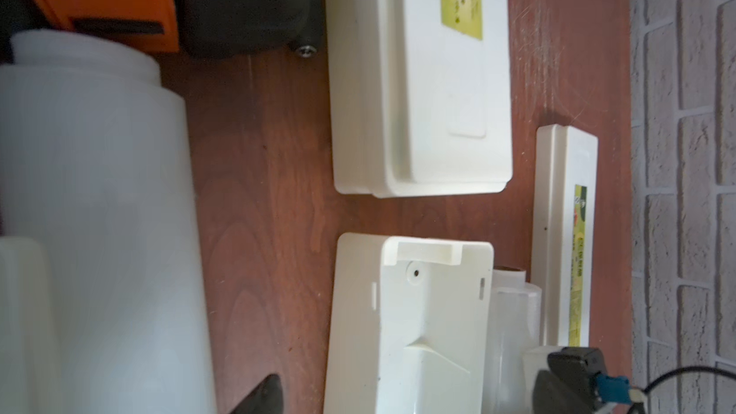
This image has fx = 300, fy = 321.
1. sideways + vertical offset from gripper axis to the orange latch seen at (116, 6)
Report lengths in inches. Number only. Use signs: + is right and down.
[-3.8, -3.9]
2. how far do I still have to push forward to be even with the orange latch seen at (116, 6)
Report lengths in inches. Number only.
2.1
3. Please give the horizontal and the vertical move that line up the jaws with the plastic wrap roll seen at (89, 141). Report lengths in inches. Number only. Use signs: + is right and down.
[-4.2, -2.4]
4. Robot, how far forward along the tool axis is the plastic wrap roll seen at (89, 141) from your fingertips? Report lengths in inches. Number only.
1.4
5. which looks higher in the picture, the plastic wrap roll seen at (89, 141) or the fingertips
the plastic wrap roll seen at (89, 141)
